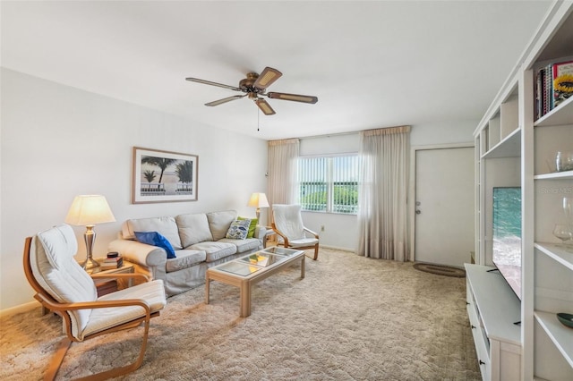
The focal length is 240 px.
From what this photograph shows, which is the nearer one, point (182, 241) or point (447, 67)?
point (447, 67)

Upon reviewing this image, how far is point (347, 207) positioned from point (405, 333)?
10.1ft

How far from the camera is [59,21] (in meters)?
1.74

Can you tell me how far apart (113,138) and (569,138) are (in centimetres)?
422

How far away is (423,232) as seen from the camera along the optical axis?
14.0ft

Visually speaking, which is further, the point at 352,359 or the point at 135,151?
the point at 135,151

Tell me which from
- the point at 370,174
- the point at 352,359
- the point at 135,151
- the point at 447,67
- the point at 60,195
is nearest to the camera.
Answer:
the point at 352,359

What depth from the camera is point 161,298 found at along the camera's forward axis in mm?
1924

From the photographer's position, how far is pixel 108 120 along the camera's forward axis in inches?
124

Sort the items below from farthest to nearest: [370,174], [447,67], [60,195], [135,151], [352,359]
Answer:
[370,174], [135,151], [60,195], [447,67], [352,359]

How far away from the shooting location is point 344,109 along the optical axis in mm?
3525

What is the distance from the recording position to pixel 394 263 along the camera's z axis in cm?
419

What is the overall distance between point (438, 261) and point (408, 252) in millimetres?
462

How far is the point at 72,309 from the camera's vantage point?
1.55m

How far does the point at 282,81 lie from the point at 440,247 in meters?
3.73

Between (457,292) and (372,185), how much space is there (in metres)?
2.14

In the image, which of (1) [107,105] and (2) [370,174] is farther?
(2) [370,174]

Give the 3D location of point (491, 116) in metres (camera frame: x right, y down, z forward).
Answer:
(1.86, -0.67, 2.21)

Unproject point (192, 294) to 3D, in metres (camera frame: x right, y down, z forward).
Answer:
(-1.12, 1.25, 2.91)

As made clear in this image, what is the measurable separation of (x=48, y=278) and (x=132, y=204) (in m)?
2.02

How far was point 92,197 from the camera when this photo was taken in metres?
2.62

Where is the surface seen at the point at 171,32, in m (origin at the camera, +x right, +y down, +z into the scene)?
(-0.87, -1.20, 1.84)

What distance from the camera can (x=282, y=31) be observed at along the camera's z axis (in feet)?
5.94
